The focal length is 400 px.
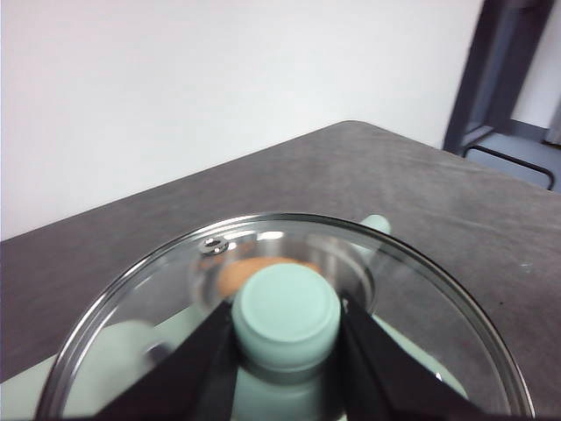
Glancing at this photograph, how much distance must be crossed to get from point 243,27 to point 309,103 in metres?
0.255

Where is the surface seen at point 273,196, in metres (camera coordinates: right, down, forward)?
(-0.025, -0.026, 0.699)

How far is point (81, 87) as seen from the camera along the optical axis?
0.551 m

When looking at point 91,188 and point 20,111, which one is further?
point 91,188

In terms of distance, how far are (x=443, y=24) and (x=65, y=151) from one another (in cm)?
107.2

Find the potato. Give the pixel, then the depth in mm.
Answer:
(234, 275), 182 mm

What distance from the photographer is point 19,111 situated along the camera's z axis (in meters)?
0.511

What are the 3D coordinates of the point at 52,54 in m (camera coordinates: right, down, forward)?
(-0.299, -0.199, 0.509)

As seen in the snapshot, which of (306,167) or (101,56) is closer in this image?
(101,56)

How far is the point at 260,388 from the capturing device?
108mm

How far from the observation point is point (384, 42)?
3.270 feet

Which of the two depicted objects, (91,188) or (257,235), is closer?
(257,235)

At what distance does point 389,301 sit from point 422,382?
112 millimetres

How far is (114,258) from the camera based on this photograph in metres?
0.541

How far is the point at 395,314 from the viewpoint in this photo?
0.181 metres

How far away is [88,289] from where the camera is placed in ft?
1.614

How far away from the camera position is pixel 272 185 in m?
0.728

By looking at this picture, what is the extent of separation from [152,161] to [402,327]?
0.594 meters
